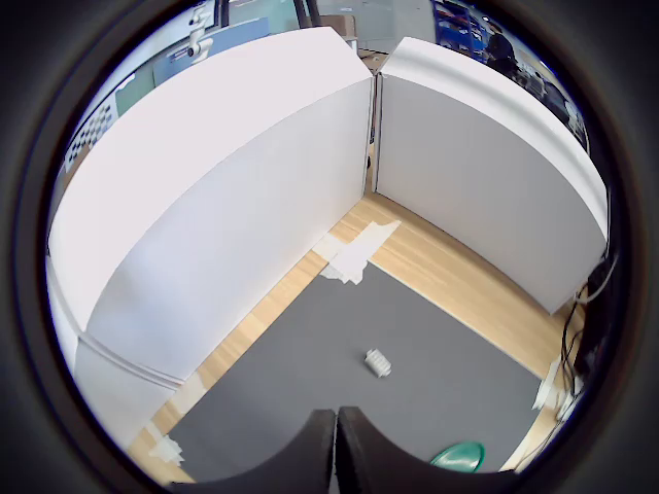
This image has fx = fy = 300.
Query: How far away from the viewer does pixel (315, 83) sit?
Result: Around 201 mm
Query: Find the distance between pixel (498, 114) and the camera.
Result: Around 186 mm
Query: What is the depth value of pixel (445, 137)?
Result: Around 252 mm
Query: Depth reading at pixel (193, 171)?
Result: Around 159 mm
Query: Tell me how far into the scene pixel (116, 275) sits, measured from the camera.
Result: Around 129 mm
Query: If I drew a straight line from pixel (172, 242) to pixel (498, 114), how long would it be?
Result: Around 294 mm
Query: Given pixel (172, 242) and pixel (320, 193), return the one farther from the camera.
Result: Pixel (320, 193)
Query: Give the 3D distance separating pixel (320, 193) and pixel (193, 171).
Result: Around 163 mm
